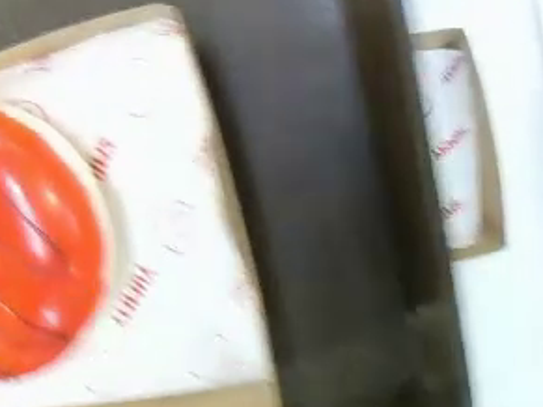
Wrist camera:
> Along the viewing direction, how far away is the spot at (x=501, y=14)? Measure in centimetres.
36.3 centimetres
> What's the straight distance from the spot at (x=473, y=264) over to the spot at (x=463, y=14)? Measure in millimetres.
153 millimetres
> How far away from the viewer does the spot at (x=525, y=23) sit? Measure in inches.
14.2 inches
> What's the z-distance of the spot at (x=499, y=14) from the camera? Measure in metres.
0.363 metres
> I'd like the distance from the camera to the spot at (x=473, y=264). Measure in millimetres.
407 millimetres
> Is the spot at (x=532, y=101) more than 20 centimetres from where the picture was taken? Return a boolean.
True
